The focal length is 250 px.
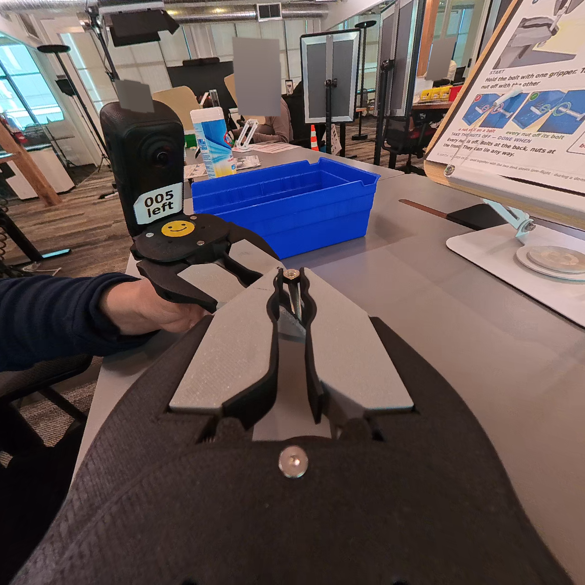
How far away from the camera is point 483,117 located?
288 mm

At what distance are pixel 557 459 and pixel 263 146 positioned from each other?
1.61 meters

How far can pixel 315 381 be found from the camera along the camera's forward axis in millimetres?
71

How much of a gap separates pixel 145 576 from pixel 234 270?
0.544ft

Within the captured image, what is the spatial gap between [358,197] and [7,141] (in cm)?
546.1

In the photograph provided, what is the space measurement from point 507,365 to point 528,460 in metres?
0.08

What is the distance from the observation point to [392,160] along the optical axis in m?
3.05

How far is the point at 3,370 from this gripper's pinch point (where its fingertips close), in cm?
39.1

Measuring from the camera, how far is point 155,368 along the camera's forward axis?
73 millimetres

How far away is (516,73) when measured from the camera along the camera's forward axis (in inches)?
10.51

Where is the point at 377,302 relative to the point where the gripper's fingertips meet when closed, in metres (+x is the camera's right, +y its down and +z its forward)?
(0.107, 0.027, 0.155)

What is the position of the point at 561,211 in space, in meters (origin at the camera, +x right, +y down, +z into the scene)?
(0.233, -0.070, 0.213)

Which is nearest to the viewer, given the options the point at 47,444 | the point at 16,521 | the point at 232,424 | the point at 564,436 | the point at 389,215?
the point at 232,424

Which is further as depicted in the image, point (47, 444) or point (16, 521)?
point (47, 444)

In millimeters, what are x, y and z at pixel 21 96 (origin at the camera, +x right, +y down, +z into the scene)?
(-5397, -3909, 4893)

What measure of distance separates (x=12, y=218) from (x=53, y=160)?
1470 mm

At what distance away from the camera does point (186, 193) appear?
848mm

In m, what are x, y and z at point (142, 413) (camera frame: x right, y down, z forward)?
(-0.038, 0.031, 0.062)

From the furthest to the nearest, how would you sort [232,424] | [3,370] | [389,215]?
[389,215]
[3,370]
[232,424]

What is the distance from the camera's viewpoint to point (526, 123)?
251mm

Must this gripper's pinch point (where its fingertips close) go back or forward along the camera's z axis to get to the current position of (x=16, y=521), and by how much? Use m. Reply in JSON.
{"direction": "forward", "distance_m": 0.097}

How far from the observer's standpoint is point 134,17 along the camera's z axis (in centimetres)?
107.6

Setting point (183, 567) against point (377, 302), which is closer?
point (183, 567)

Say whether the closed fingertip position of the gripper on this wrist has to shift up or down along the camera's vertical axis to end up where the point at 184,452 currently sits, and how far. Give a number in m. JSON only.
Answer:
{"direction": "down", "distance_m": 0.047}

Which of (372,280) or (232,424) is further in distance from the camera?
(372,280)

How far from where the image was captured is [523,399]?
19.9 centimetres

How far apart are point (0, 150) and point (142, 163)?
708.5 cm
